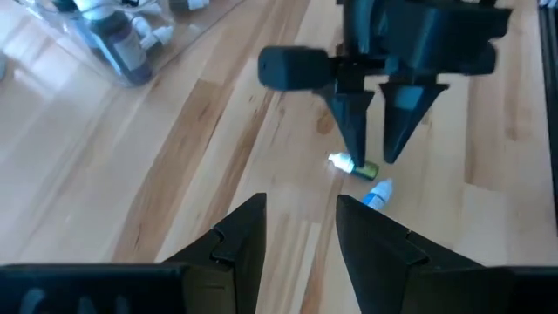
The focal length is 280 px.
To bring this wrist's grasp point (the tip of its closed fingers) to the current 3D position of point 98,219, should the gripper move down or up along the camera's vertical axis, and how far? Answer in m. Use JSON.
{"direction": "down", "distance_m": 0.036}

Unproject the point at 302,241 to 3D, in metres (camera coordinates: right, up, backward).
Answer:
(0.020, -0.076, -0.262)

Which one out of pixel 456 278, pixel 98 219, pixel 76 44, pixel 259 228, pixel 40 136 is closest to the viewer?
pixel 456 278

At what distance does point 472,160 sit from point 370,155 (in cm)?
11.5

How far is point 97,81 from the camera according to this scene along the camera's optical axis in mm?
316

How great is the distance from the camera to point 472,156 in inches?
12.20

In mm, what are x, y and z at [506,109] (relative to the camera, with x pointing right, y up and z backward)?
(275, 60, -339)

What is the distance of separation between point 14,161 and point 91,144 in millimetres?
71

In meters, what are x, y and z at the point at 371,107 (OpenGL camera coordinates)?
(0.106, 0.060, -0.328)

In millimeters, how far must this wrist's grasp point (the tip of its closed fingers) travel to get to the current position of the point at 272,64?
126

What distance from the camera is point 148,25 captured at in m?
0.35

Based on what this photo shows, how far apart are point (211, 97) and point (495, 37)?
0.842 ft

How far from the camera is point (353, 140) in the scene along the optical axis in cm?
24.3

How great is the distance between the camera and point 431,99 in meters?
0.23

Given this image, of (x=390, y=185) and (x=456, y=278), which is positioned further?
(x=390, y=185)

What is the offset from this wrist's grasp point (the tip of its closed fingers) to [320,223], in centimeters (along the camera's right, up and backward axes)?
(2.7, -4.2, -16.0)

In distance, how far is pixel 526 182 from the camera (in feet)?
0.99

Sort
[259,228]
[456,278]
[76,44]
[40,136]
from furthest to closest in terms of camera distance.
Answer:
[76,44] → [40,136] → [259,228] → [456,278]

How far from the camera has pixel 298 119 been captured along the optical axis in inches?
12.35

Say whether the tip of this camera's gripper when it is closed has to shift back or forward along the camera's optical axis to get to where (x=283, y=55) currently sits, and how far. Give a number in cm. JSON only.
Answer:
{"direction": "forward", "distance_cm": 7.6}

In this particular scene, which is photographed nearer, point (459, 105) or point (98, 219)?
point (98, 219)

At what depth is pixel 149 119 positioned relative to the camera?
0.990 feet

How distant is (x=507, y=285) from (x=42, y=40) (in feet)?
1.51

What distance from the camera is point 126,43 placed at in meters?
0.28

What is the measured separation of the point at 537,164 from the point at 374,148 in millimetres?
186

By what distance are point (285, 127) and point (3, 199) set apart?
275mm

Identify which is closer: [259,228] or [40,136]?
[259,228]
